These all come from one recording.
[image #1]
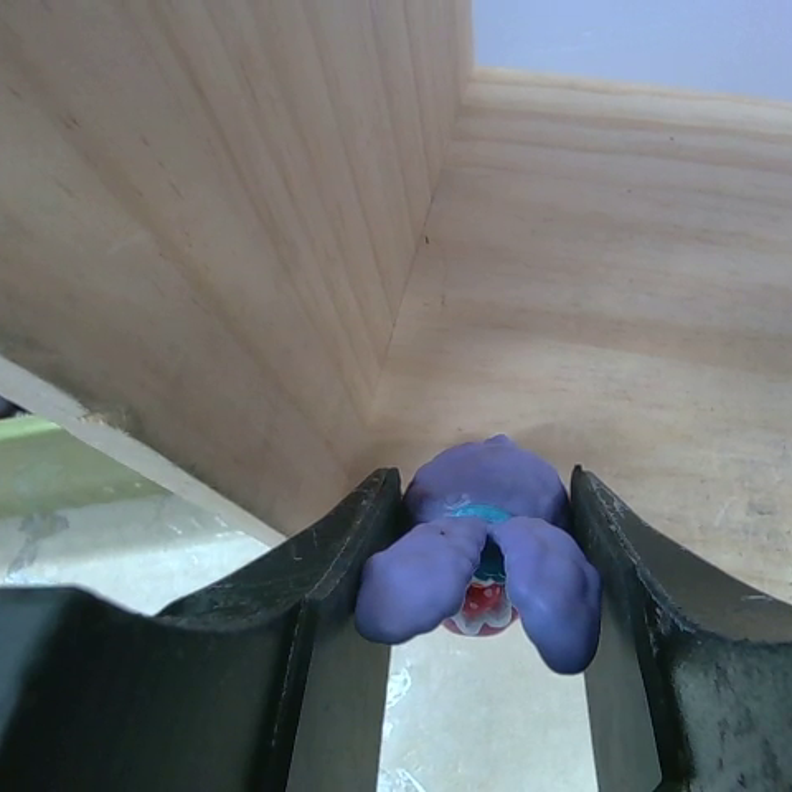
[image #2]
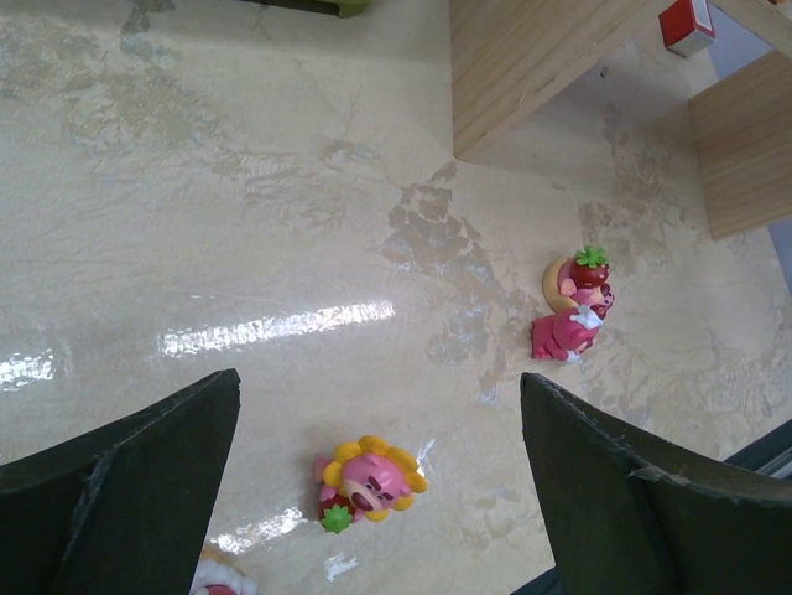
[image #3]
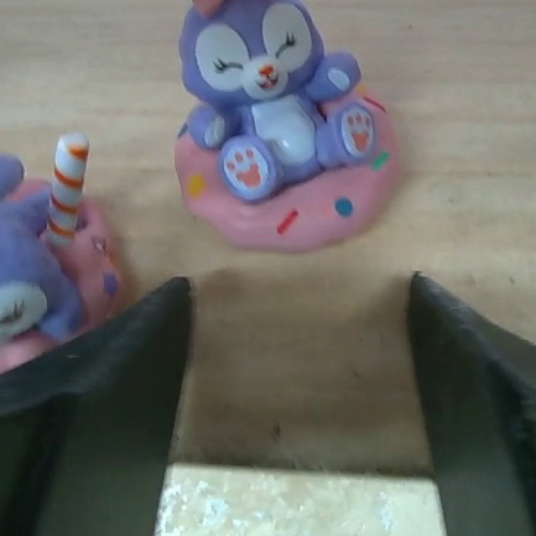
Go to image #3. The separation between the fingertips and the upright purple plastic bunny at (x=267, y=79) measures 53 millimetres.
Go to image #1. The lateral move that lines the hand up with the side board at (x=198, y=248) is 42 millimetres left.
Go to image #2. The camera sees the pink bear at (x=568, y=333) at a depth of 378 millimetres.
